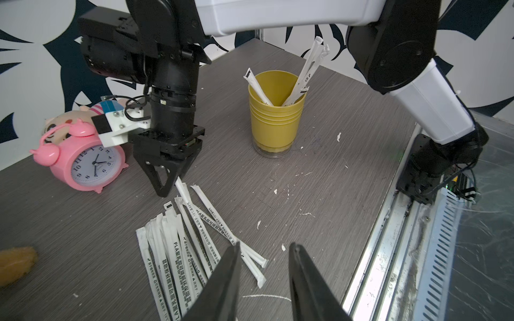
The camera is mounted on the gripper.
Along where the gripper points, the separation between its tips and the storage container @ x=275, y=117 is 10.8 in.
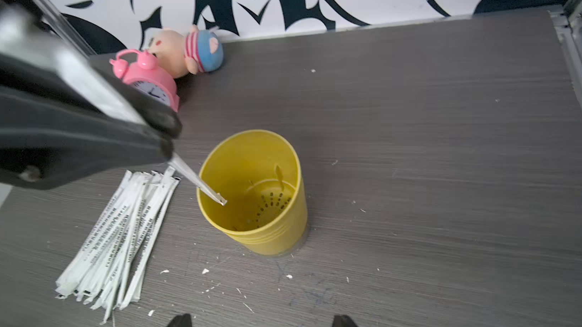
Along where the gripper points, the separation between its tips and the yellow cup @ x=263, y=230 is 4.9 in.
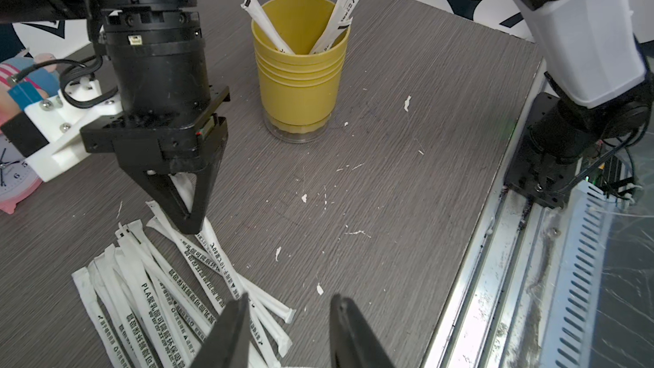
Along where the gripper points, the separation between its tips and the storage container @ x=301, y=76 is 11.0 in.
